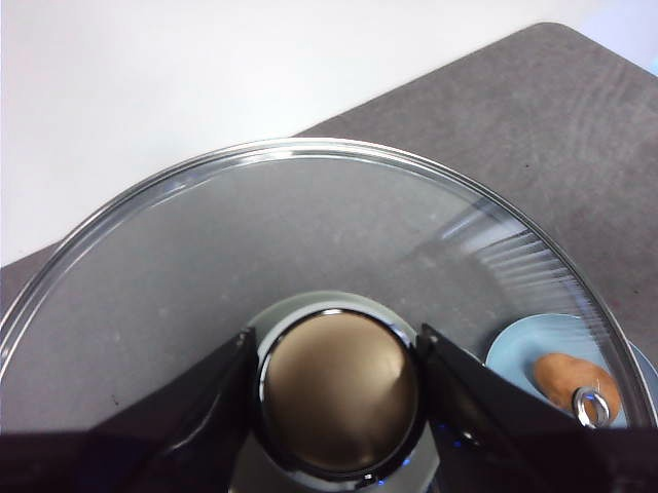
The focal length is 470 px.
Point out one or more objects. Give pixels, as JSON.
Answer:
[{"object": "glass lid", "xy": [308, 226]}]

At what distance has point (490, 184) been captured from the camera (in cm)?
74.7

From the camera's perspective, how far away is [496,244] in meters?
0.220

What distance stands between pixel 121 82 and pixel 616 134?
30.45 inches

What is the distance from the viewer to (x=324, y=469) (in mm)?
101

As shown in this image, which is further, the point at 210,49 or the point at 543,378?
the point at 210,49

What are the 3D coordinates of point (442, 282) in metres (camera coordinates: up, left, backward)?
(-0.049, -0.145, -0.638)

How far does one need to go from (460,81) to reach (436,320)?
1.692 feet

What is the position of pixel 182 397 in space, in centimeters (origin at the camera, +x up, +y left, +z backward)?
(-2.9, 3.0, -9.0)

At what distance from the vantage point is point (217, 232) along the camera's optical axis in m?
0.549

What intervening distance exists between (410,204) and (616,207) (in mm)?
345

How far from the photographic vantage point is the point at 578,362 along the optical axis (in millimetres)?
516

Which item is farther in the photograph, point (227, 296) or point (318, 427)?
point (227, 296)

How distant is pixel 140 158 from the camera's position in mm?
674

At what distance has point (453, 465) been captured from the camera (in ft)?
0.323

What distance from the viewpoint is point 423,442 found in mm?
163

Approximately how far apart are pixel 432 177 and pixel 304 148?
0.179 ft

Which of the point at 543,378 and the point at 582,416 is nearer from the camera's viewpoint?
the point at 582,416
